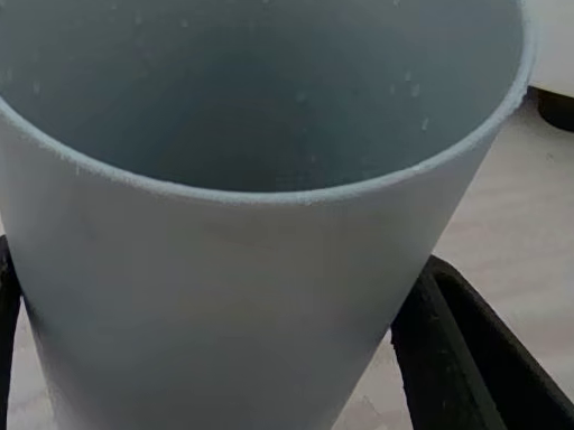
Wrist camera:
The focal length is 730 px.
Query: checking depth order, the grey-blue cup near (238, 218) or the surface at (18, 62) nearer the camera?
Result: grey-blue cup near (238, 218)
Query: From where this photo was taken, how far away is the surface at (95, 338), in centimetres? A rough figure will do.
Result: 10
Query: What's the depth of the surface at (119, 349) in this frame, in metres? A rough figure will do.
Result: 0.10
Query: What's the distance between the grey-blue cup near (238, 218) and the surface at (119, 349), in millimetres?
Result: 34
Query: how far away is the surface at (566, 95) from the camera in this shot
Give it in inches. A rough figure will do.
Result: 11
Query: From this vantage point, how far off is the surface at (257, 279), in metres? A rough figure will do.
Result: 0.08
